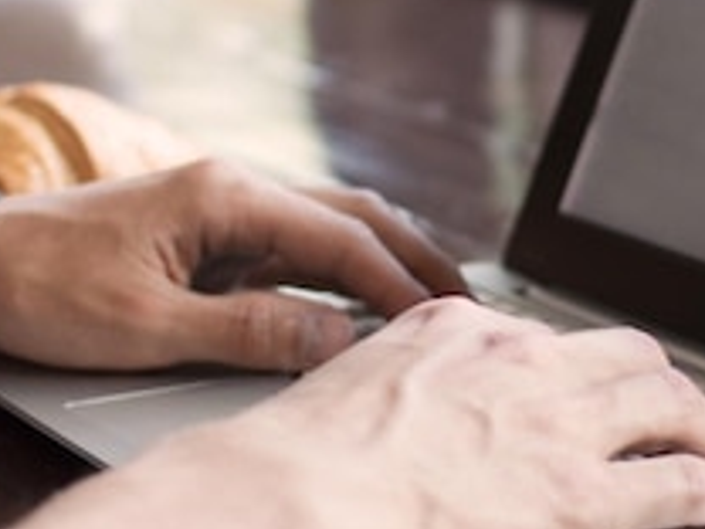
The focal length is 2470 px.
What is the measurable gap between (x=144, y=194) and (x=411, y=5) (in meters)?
1.08

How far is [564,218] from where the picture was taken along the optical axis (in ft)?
3.34

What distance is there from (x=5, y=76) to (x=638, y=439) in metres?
1.00

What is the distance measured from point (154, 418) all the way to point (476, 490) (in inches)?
7.7

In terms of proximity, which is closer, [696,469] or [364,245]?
[696,469]

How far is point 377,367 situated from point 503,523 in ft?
0.25

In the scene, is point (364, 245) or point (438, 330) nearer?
point (438, 330)

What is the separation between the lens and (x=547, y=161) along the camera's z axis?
103 cm

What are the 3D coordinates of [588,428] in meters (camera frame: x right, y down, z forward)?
(0.07, 0.05, 0.73)

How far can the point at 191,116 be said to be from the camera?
5.03 ft

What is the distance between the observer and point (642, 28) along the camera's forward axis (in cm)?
101

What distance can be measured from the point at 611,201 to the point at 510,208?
0.88 ft

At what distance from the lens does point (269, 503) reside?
65 cm

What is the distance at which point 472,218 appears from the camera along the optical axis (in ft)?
4.09

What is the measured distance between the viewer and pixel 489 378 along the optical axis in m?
0.74

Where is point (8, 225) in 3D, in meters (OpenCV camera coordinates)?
(-0.13, -0.01, 0.93)

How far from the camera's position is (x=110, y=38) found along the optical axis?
1816mm

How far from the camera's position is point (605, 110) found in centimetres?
101

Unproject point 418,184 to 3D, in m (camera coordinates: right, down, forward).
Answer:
(0.04, -0.04, 1.32)

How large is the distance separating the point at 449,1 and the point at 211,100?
474 mm
